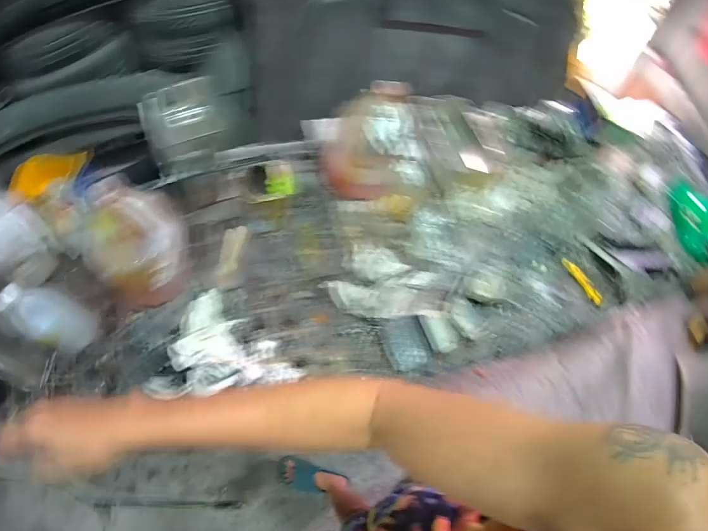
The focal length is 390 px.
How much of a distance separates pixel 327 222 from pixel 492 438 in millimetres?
704

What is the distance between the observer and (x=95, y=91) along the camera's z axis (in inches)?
45.72

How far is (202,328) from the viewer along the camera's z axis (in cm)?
63.9

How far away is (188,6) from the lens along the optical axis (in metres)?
1.250

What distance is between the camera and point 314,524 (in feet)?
3.935

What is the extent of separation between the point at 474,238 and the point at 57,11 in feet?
5.735

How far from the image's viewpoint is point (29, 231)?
0.528m

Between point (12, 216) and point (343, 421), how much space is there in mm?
652

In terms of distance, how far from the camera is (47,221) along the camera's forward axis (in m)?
0.548

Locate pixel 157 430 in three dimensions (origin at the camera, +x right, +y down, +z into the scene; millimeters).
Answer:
(-151, 132, 259)

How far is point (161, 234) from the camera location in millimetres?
568

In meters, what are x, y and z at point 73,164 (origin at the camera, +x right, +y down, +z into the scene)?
(-0.589, -0.220, 0.650)

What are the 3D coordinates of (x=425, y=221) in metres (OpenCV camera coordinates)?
(0.172, -0.103, 0.910)

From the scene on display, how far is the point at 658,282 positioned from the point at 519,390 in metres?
0.844

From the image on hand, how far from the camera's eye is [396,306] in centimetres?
77.6

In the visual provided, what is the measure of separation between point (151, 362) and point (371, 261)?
48.5 cm

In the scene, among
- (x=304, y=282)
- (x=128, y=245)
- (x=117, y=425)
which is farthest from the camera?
(x=304, y=282)

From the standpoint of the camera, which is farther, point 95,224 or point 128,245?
point 128,245

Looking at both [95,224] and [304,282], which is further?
[304,282]

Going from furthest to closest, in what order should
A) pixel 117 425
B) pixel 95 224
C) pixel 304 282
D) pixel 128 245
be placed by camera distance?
pixel 304 282 > pixel 128 245 > pixel 95 224 > pixel 117 425

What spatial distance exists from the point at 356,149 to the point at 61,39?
1.501 m

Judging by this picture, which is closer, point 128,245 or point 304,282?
point 128,245

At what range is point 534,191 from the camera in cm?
101.8
